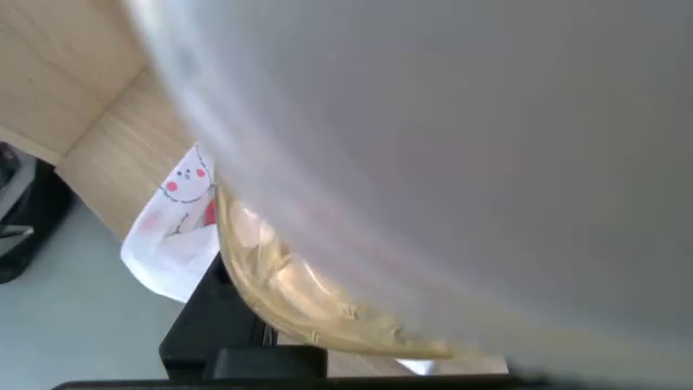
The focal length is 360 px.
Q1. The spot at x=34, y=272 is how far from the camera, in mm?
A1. About 1342 millimeters.

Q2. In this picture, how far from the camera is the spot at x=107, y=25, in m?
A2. It's 0.577 meters away.

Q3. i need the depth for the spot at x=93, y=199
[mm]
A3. Roughly 556 millimeters.

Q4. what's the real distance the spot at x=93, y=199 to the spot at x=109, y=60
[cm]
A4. ~24.3 centimeters

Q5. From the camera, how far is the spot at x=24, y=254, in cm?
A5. About 132.7 centimeters from the camera.

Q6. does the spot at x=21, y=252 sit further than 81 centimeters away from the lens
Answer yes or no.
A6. yes

